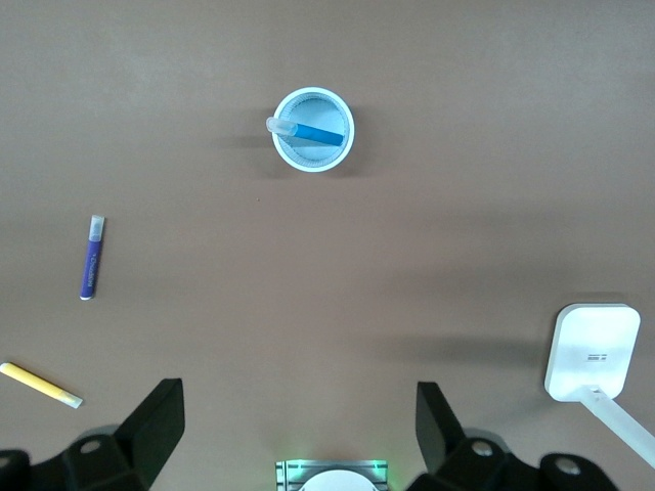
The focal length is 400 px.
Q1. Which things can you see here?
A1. I can see three markers, a round white-rimmed container, a white rounded device with a pale strip, and dark gripper parts.

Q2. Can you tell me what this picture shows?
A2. It is a view from above a robot gripper of a plain brownish-grey surface with a few markers, a round white-rimmed container and a white flat device with a strap or handle on it.

Q3. Measure how far the blue marker located at column 312, row 134 is from the gripper's fingertips. (in centimeters) Round it.
A3. 36cm

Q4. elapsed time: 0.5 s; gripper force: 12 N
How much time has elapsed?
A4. The elapsed time is 0.5 s.

